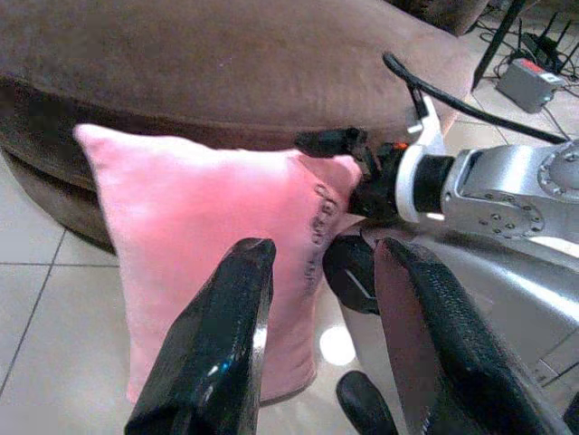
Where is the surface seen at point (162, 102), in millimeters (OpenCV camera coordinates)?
(-130, -114, 370)

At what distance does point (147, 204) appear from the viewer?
344 mm

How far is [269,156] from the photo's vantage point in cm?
34.8

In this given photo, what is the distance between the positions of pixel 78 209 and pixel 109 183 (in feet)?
0.889

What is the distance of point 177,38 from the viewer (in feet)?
1.248

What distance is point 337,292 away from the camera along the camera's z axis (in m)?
0.408

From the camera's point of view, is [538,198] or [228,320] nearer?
[228,320]

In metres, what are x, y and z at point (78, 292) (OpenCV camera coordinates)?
(-0.358, 0.127, 0.616)

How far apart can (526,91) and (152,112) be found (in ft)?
4.365

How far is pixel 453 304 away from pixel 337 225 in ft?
1.032

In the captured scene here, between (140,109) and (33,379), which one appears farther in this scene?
(33,379)

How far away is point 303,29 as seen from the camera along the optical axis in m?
0.434

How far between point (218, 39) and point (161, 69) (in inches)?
2.77

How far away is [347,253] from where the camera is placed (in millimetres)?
381

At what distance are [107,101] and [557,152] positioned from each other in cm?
38.2

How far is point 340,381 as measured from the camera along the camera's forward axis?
0.611 metres

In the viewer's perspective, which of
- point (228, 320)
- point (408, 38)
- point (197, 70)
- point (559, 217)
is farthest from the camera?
point (408, 38)

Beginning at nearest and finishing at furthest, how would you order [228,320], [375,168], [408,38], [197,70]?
[228,320] < [375,168] < [197,70] < [408,38]

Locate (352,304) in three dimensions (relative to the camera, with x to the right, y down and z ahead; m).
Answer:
(0.064, 0.095, 0.396)

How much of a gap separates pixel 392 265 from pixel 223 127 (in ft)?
1.075

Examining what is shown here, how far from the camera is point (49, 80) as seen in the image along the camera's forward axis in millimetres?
362

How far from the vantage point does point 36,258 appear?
641mm

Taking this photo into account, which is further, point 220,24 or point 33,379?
point 33,379
